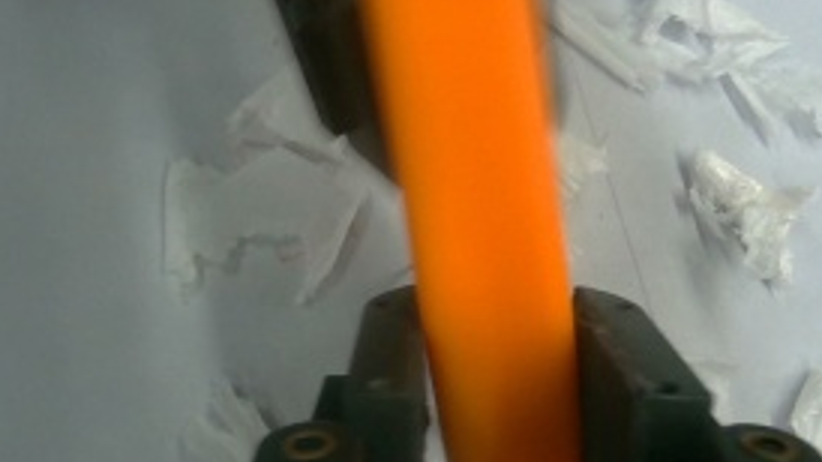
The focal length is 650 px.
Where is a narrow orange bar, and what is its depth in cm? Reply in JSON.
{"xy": [475, 172], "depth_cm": 8.5}
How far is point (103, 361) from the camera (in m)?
0.17
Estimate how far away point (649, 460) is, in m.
0.07
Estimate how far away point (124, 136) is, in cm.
18.5
